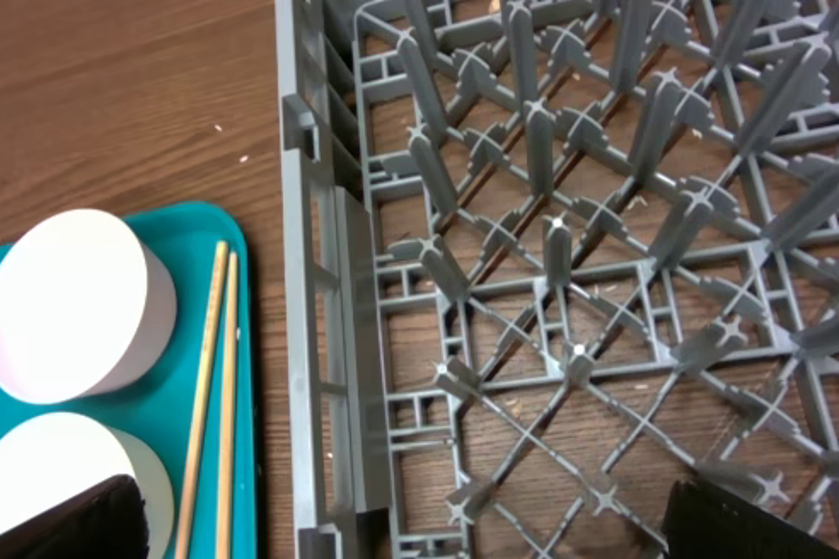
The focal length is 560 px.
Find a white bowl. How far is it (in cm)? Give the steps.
Pixel: (79, 304)
Opposite edges: (2, 387), (143, 246)
Size in the image = sqrt((143 - 2)^2 + (387 - 246)^2) = 199 px
Actual size: about 11.7 cm
Distance = focal length * actual size / size in the image = 560 * 11.7 / 199 = 32.9 cm
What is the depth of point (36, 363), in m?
0.339
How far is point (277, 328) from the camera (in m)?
0.342
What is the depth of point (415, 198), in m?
0.337
